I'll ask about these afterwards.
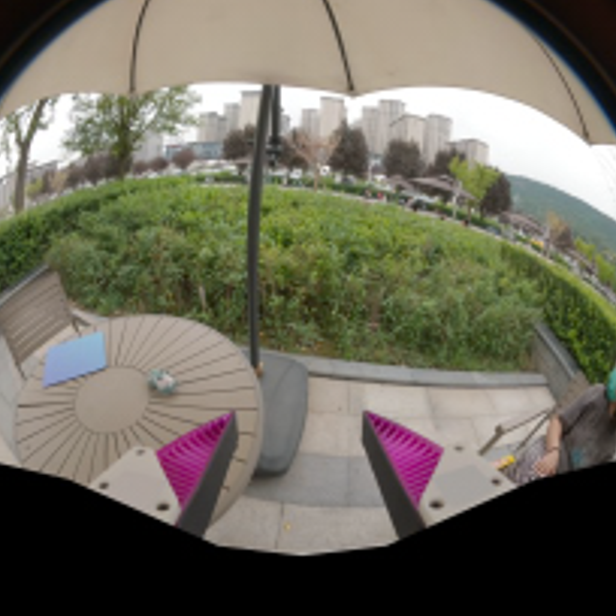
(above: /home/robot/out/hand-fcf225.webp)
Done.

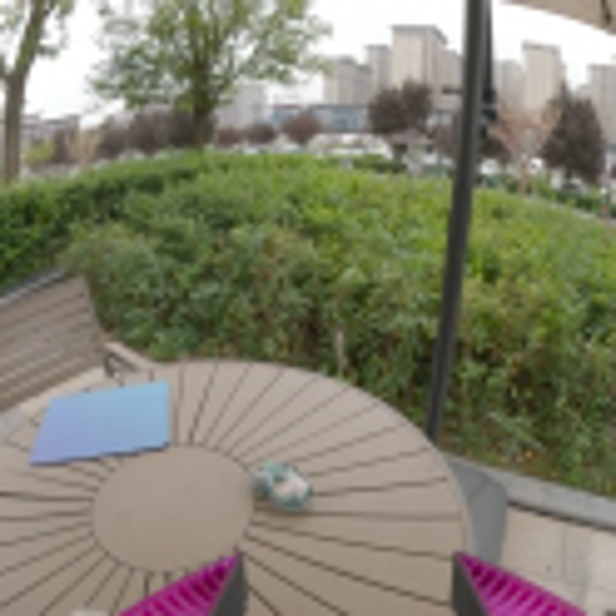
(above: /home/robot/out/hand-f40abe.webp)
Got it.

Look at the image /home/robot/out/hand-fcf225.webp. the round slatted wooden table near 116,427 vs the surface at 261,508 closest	the round slatted wooden table near 116,427
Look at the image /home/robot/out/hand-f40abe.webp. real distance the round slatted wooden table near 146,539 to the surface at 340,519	0.256 metres
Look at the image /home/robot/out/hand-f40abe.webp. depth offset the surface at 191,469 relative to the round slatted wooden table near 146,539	0.127 metres
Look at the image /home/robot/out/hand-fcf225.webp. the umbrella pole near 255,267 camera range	1.142 metres
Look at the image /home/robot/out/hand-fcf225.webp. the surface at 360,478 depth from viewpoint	1.194 metres
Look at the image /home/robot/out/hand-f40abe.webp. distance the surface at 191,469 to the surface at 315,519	0.206 metres
